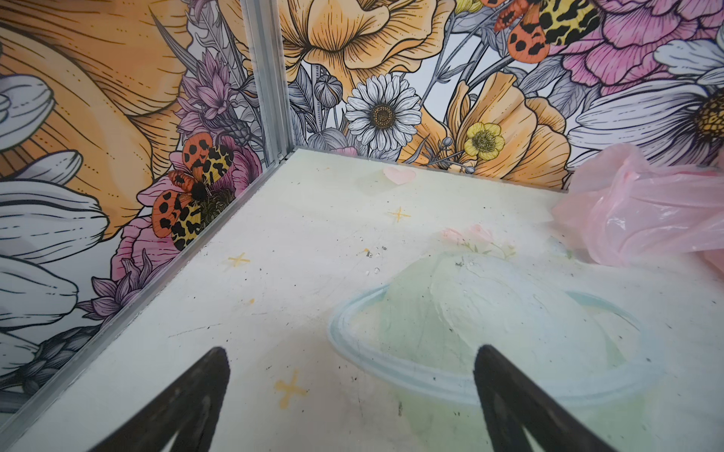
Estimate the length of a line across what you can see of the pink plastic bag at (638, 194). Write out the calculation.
Physical size ≈ 10.3 cm
Opposite edges: (638, 149), (638, 254)
Size in the image = 254 - 149 = 105 px
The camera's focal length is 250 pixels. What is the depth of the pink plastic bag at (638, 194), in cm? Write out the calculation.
Distance from the camera = focal length · physical size / size in the image = 250 · 10.3 / 105 = 24.5 cm
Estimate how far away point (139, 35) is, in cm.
24.2
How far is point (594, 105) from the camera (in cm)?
34.3
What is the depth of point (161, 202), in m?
0.30
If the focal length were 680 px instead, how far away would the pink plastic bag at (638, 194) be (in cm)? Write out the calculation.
Distance from the camera = focal length · physical size / size in the image = 680 · 10.3 / 105 = 66.7 cm
